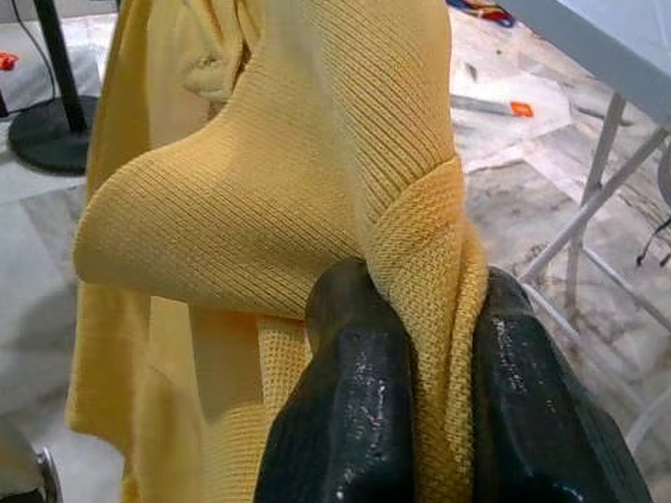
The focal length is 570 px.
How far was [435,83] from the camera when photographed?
0.084 metres

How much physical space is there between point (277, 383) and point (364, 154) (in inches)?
1.71

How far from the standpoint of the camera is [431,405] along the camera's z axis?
6.4cm

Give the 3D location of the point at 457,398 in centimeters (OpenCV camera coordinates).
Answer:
(1.4, 1.7, 6.4)

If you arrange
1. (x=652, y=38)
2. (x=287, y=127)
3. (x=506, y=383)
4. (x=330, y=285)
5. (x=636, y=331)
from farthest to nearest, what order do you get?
(x=636, y=331) → (x=652, y=38) → (x=287, y=127) → (x=330, y=285) → (x=506, y=383)

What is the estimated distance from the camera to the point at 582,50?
1.780 ft

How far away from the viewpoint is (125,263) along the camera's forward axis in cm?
11.6

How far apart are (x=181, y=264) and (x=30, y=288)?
3.729 feet

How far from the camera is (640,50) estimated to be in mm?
505

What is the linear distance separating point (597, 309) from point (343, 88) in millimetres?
1229

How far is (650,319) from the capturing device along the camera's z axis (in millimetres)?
1165

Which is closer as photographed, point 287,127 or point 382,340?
point 382,340

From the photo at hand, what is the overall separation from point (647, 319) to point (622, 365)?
15.7cm

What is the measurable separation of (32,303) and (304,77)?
3.720 ft

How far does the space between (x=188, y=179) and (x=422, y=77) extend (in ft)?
0.172

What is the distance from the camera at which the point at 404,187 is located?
7.6cm

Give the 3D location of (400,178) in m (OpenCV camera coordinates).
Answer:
(0.009, -0.010, 0.077)

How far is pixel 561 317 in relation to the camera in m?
1.088

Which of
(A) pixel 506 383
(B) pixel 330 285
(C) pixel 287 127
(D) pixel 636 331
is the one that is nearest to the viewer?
(A) pixel 506 383

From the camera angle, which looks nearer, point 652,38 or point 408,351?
point 408,351

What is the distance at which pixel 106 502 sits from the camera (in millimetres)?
873

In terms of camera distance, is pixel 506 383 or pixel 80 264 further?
pixel 80 264

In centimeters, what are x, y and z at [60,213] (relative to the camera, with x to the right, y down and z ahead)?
(-57.7, -8.0, 124.2)
